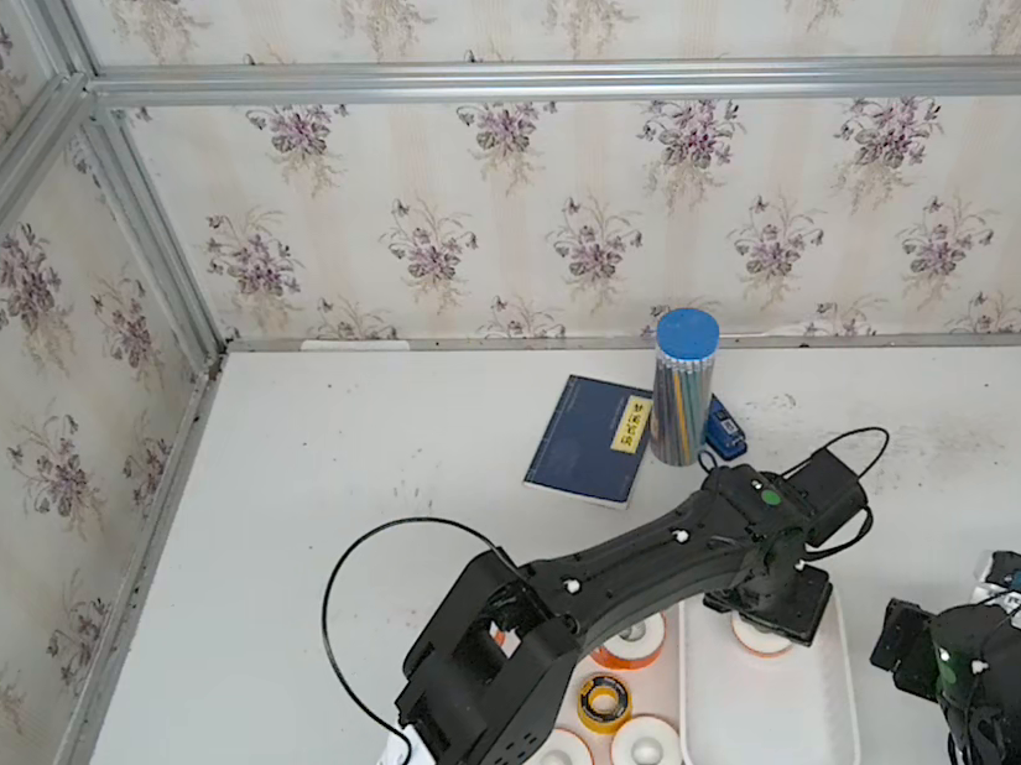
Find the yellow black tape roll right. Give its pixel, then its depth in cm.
(604, 704), 89.9 cm
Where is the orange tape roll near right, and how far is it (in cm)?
(645, 748), 87.5 cm
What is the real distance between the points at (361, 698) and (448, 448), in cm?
59.7
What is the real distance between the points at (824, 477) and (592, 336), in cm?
57.6
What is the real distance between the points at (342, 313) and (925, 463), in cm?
78.9
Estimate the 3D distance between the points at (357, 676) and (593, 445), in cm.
60.6
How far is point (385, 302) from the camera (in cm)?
122.1
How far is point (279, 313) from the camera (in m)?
1.234
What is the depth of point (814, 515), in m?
0.734
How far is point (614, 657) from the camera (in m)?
0.904
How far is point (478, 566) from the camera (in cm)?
57.6
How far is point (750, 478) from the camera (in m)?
0.705
